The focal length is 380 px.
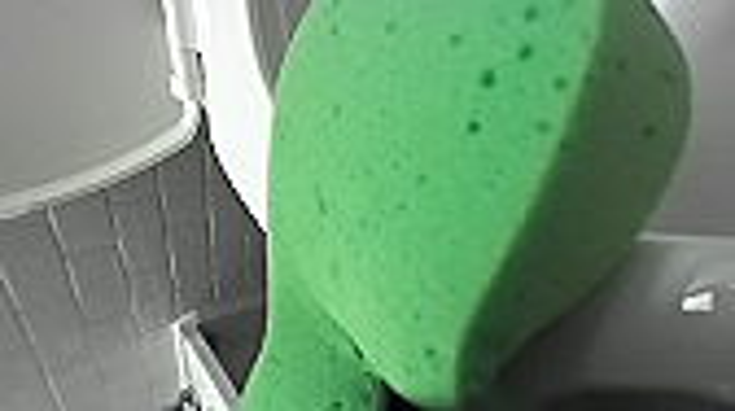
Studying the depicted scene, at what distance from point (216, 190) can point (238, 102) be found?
49.3cm

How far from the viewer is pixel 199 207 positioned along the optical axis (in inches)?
28.66

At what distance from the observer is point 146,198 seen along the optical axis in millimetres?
655

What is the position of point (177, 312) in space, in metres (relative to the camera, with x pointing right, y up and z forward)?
(-0.377, -0.218, 0.800)

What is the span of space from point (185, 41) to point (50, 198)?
0.163m

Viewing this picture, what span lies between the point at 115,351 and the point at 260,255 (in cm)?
33.4

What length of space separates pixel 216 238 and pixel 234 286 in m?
0.144

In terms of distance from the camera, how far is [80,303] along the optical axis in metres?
0.665

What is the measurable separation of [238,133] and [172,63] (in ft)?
0.286

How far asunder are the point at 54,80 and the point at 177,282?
55.5cm

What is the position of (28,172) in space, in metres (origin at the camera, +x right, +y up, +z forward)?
(-0.255, 0.028, 0.294)

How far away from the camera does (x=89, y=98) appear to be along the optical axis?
0.301 m

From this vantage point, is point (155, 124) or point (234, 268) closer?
point (155, 124)

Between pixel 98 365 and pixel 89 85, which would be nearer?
pixel 89 85

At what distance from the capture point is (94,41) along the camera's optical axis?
0.955ft

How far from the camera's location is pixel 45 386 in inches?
27.17

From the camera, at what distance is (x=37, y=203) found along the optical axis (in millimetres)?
295

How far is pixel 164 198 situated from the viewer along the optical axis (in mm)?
676

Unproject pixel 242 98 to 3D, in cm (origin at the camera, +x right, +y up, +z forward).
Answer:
(-8.2, 8.0, 27.4)

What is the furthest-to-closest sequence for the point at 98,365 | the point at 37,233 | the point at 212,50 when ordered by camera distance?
the point at 98,365
the point at 37,233
the point at 212,50

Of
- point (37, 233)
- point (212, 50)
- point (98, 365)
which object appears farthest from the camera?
point (98, 365)

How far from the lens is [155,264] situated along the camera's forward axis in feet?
2.371

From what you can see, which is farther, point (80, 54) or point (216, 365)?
point (216, 365)
